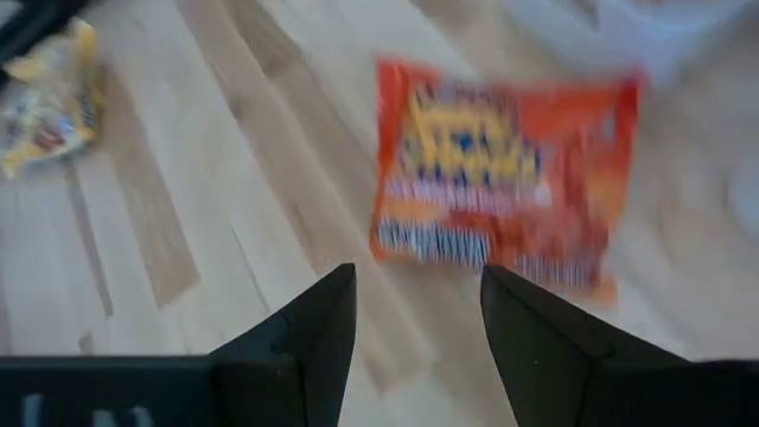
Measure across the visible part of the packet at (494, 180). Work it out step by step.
Physical size ≈ 13.0 cm
Edges: (378, 171), (625, 191)
Size in the image = √((625 - 378)² + (191 - 171)²) = 248 px
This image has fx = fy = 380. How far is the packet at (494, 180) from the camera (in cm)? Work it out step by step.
Depth = focal length · physical size / size in the image = 380 · 13.0 / 248 = 19.9 cm
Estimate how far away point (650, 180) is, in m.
0.215
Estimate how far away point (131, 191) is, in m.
0.353
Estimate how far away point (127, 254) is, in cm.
33.4
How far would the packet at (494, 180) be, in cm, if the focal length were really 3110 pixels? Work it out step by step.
Depth = focal length · physical size / size in the image = 3110 · 13.0 / 248 = 163.0 cm
